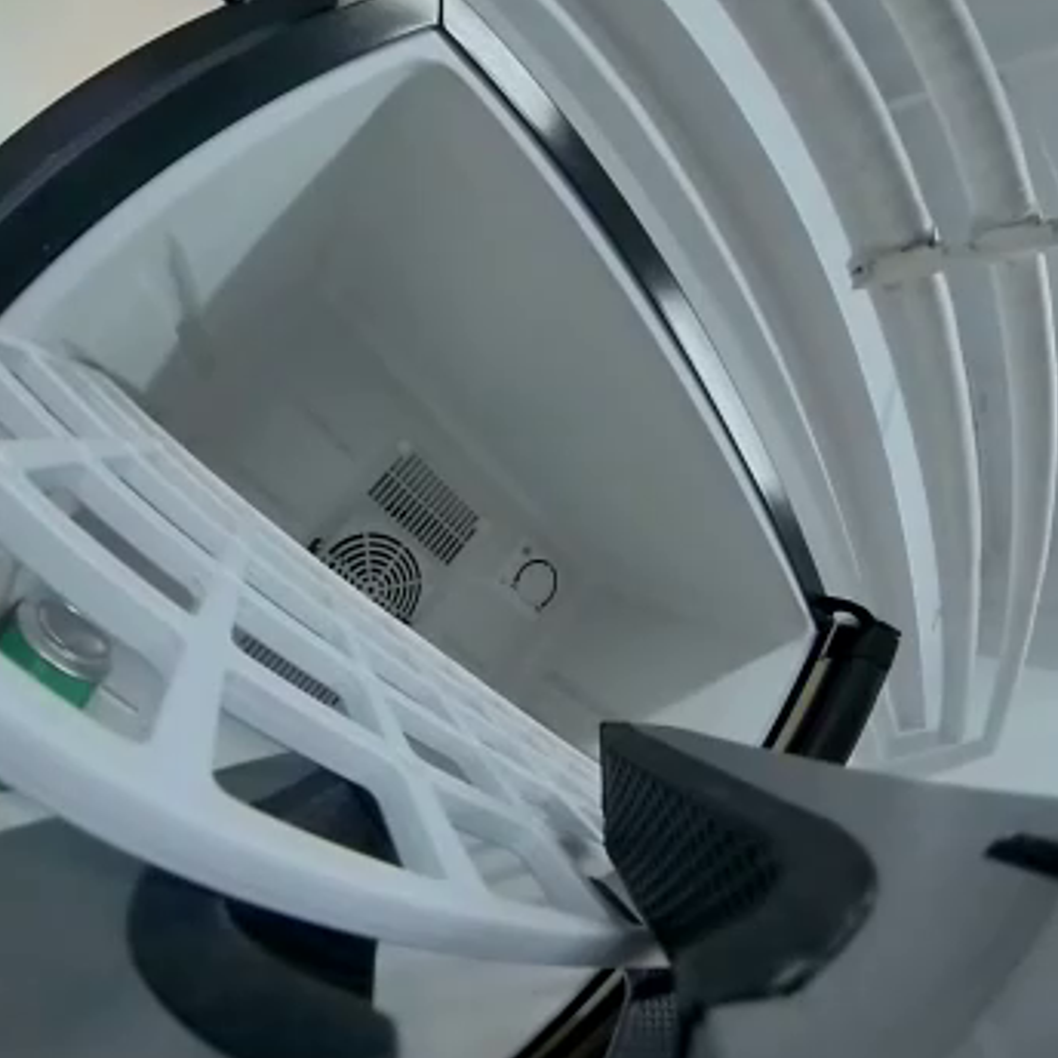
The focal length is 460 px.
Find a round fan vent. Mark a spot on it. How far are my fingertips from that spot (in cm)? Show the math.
Where the fingertips would meet: at (522, 704), depth: about 11.0 cm
Round fan vent: at (370, 561), depth: about 32.1 cm
Forward = object depth - fingertip depth = 32.1 - 11.0 = 21.1 cm
Right of the fingertips: about -9.3 cm
Down from the fingertips: about -0.3 cm
Straight-line distance = sqrt(forward^2 + right^2 + down^2) = sqrt(21.1^2 + (-9.3)^2 + (-0.3)^2) = 23.1 cm
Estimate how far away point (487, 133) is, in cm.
13.6
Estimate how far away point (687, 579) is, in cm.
30.4
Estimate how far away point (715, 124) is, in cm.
68.6
